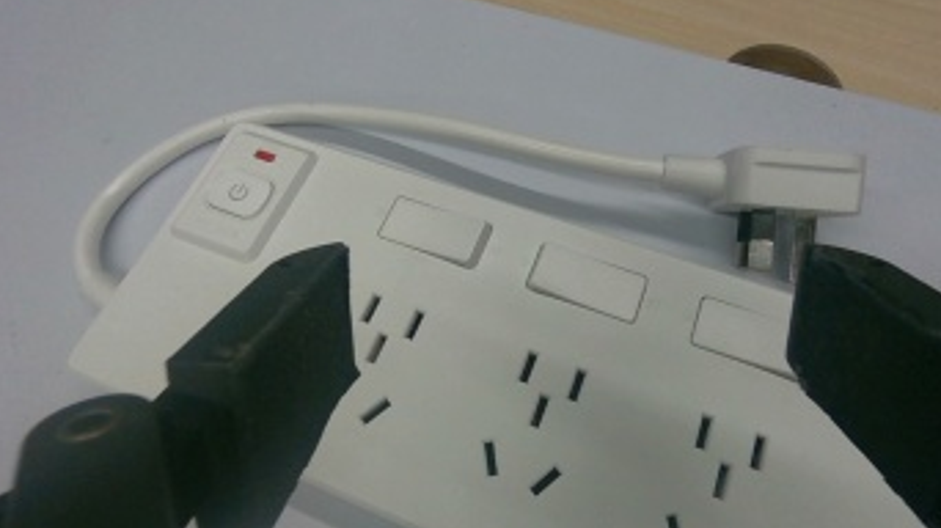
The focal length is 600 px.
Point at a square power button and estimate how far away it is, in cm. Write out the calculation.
Position in the image: (240, 199)
Endpoints: (210, 248), (273, 142)
Size in the image = √((273 - 210)² + (248 - 142)²) = 123 px
Actual size ≈ 3.7 cm
Distance = focal length × actual size / size in the image = 600 × 3.7 / 123 = 18.0 cm
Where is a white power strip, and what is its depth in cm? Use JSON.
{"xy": [576, 427], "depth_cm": 14.1}
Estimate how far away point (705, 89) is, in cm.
21.5
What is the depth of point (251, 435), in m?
0.064
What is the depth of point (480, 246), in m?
0.162
